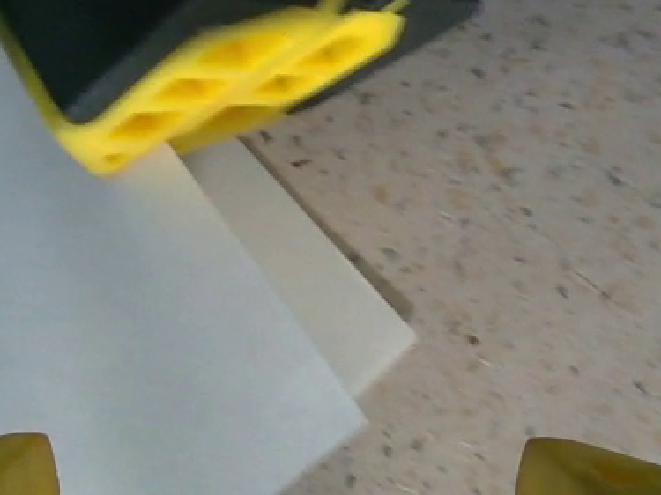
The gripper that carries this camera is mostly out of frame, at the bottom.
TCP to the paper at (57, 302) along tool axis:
6.3cm
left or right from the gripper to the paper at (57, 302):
left
